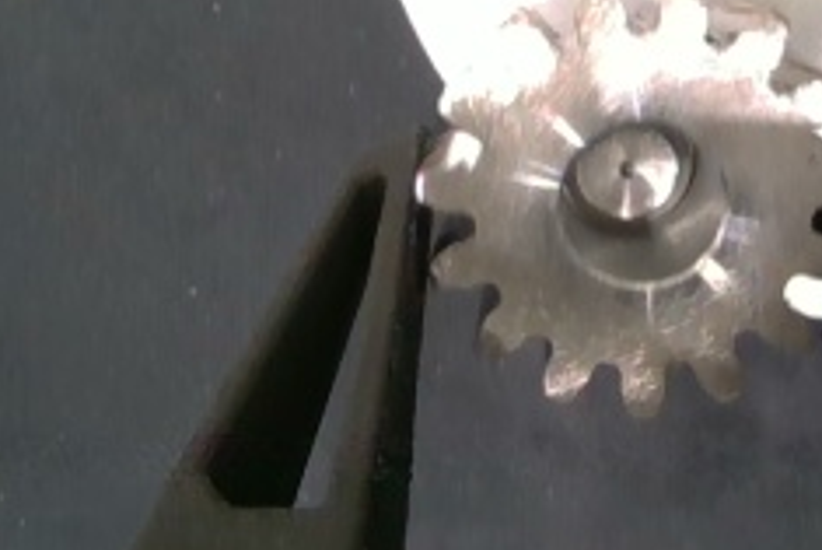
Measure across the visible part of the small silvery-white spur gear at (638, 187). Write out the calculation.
Physical size ≈ 3.8 cm
Opposite edges: (513, 23), (749, 332)
Size in the image = √((749 - 513)² + (332 - 23)²) = 389 px
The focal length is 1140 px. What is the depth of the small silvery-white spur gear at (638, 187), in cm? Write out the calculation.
Depth = focal length · physical size / size in the image = 1140 · 3.8 / 389 = 11.1 cm
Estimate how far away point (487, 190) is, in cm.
10.9
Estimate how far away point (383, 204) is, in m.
0.108
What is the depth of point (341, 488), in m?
0.077
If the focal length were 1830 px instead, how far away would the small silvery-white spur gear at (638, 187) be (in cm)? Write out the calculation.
Depth = focal length · physical size / size in the image = 1830 · 3.8 / 389 = 17.9 cm
